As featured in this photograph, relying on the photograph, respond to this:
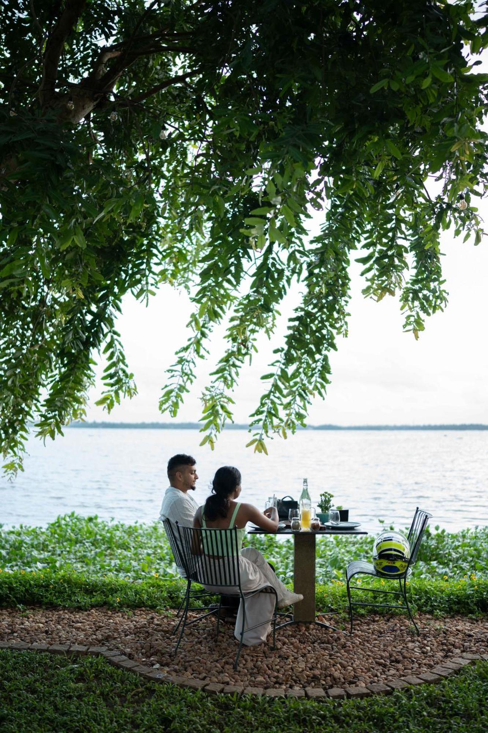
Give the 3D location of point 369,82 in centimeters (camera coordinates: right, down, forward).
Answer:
(56, -127, 295)

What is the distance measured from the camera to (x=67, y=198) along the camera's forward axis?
301 centimetres

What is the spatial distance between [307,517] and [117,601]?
179cm

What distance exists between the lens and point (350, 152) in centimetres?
312

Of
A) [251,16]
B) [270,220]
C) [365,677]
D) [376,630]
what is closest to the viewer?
[270,220]

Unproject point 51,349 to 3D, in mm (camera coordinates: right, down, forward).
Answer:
(-1491, -129, 5086)

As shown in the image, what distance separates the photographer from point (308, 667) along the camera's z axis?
408cm

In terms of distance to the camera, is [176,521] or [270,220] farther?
[176,521]

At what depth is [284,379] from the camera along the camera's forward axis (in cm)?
508

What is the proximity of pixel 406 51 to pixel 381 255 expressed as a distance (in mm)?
1804

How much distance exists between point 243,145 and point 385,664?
3.24 m

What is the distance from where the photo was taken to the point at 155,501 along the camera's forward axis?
16.8 meters

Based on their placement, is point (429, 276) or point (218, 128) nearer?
point (218, 128)

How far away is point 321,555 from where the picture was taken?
8.66m

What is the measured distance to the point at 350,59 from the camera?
3.01 metres

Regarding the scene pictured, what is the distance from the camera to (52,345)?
516 centimetres

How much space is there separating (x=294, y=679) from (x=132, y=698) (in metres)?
0.98

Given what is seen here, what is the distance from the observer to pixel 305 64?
9.17ft

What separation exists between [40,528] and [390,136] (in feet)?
29.4

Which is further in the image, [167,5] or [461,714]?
[167,5]

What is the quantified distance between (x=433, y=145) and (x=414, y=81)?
0.28 meters

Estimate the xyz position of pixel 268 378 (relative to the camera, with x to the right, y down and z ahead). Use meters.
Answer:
(0.19, 0.09, 5.05)

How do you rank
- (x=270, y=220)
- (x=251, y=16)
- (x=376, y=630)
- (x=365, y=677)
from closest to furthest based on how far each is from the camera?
(x=270, y=220), (x=251, y=16), (x=365, y=677), (x=376, y=630)
